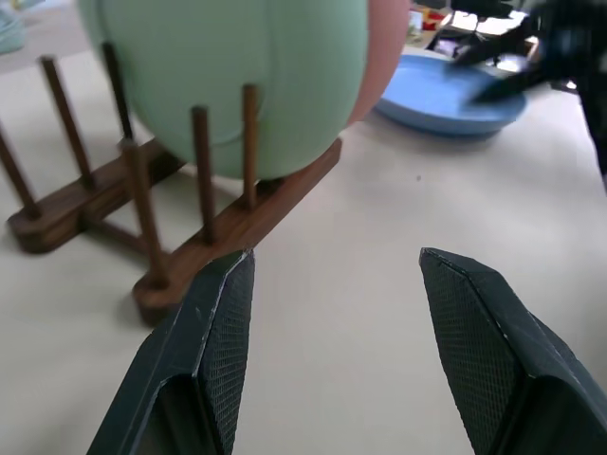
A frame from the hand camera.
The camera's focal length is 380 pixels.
How far is point x=411, y=178 from where the picture was taken? No need to be exact.
=> 33 centimetres
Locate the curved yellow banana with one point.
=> There isn't a curved yellow banana in this view.
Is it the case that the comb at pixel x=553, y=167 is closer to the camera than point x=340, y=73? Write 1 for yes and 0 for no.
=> I don't see the comb anywhere in the frame.
At which pixel can you see a rack, and how far away, in cm?
=> x=229, y=238, 23 centimetres
Give me the range from the camera to point x=224, y=137. No need to be exact.
=> 23 centimetres
